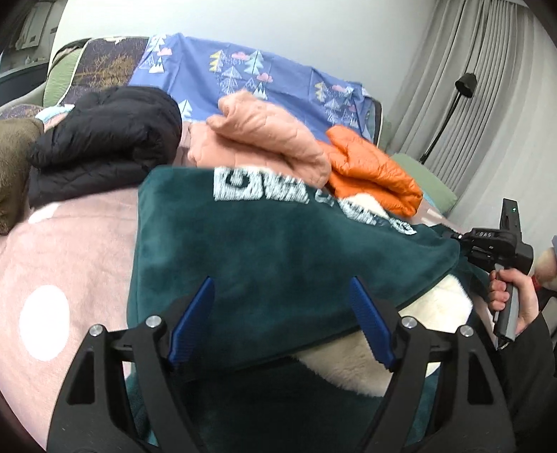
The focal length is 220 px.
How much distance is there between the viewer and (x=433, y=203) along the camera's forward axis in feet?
3.086

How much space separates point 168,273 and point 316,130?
46.25 inches

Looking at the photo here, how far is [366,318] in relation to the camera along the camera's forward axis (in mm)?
88

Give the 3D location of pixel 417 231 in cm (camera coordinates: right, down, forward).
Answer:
(21.6, 0.8, 29.3)

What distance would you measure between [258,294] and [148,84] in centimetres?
109.9

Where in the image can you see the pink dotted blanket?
(75,251)

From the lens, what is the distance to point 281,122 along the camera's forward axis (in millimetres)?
316

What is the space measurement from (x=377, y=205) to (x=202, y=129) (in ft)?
1.087

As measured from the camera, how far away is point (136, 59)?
2.229 ft

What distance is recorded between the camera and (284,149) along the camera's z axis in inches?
12.72

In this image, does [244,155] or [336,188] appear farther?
[336,188]

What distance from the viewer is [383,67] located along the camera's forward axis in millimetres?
1213

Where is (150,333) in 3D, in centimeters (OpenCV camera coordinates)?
(-4.6, 3.9, 6.2)

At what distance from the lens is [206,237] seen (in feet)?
0.529

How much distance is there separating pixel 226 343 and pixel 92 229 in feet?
0.645

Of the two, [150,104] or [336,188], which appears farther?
[336,188]

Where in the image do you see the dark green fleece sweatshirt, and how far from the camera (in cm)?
(280, 258), 16.3 cm

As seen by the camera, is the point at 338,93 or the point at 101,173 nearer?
the point at 101,173

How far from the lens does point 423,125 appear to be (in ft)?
3.947
